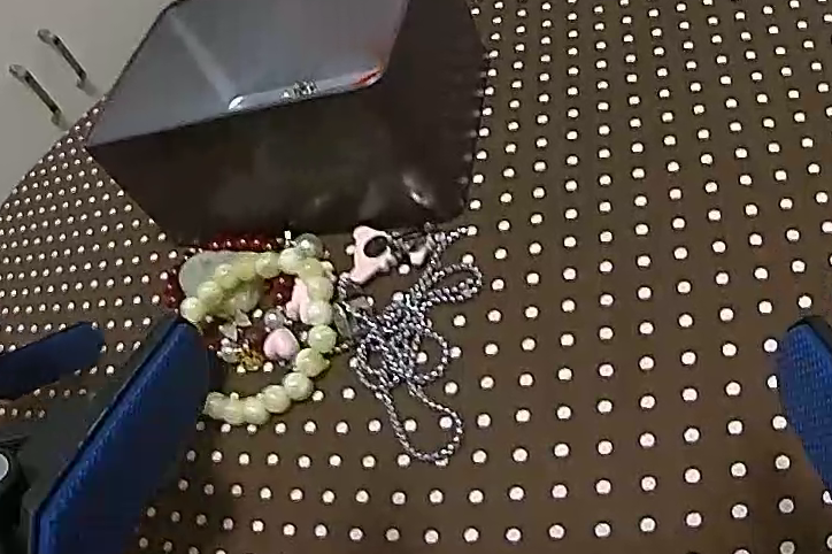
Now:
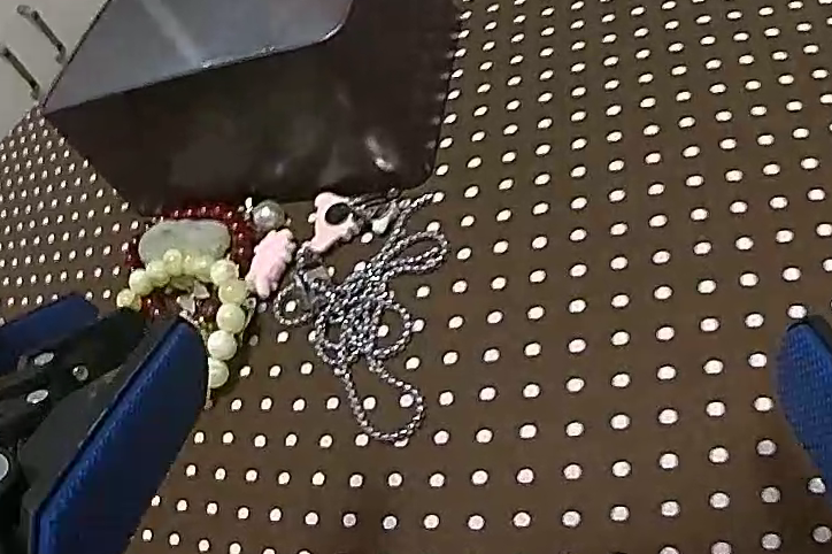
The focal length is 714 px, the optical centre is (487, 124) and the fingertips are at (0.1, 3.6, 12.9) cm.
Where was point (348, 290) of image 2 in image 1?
[388, 319]
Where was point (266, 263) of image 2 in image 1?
[307, 293]
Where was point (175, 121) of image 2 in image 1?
[214, 157]
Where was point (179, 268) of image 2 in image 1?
[220, 297]
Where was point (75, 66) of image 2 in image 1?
[114, 101]
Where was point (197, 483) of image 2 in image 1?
[242, 502]
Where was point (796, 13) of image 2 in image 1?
[809, 52]
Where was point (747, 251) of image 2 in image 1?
[763, 280]
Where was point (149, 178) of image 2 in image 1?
[187, 210]
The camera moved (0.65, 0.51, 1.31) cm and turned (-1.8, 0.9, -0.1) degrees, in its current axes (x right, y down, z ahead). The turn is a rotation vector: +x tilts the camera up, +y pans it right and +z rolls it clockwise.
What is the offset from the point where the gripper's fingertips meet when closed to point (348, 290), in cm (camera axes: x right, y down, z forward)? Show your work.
In image 1: (388, 319)
Lens distortion: small
Corrected for the turn = (388, 319) rotated by (1.8, -0.9, 0.1) degrees = (377, 295)
Parallax in x = 377 - 348 = 29 px
Pixels from centre = 377 - 487 = -110 px
Depth = (focal length * move right - pixels from centre * move ahead) / parallax = (714 * 0.65 - (-110) * 1.31) / 29 = (464.1 - (-144.1)) / 29 = 608.2 / 29 = 21.0 cm
Right of the camera ~ -4.2 cm
Down from the camera ~ 5.0 cm
From the fingertips = (right, down, depth) - fingertips = (-4.2, 5.0, 21.0) - (0.1, 3.6, 12.9) = (-4.3, 1.4, 8.1) cm
Between the fingers? no
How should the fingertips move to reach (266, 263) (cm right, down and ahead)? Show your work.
In image 1: (307, 293)
Lens distortion: too large to triangulate
Estimated depth ~ 22.6 cm
Right of the camera ~ -7.4 cm
Down from the camera ~ 4.6 cm
From the fingertips = (right, down, depth) - fingertips = (-7.4, 4.6, 22.6) - (0.1, 3.6, 12.9) = (-7.5, 1.0, 9.7) cm
Between the fingers? no
